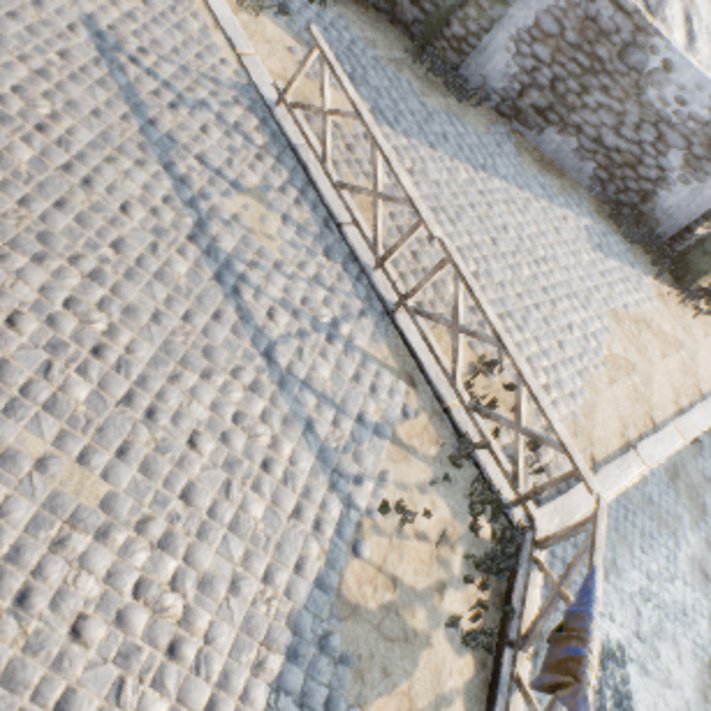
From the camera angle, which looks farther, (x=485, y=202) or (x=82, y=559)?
(x=485, y=202)

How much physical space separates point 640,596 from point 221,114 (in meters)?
12.0

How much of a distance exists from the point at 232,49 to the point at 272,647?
828 cm

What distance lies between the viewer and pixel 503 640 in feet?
26.1

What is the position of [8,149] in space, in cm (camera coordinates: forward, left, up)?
(772, 366, 217)

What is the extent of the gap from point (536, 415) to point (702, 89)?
721cm

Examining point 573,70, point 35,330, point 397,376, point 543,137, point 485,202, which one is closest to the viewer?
point 35,330

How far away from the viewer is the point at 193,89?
32.3 feet

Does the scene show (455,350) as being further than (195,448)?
Yes

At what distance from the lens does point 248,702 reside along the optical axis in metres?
6.27

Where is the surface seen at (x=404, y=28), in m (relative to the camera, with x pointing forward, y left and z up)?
(13.98, -0.91, 6.21)

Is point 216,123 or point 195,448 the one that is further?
point 216,123

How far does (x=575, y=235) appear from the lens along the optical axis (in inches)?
542

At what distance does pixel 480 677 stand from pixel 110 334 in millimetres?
5120

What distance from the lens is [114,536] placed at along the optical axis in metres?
6.33

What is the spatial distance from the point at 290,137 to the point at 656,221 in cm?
843

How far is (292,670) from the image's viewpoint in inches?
261

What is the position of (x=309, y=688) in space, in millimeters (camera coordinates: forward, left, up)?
(6616, 419, -2949)

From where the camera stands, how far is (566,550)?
46.9ft

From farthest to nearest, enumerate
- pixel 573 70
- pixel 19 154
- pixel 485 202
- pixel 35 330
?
pixel 573 70, pixel 485 202, pixel 19 154, pixel 35 330

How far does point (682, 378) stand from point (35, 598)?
11.2 meters

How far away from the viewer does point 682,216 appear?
48.6 ft

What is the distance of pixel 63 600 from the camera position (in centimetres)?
586
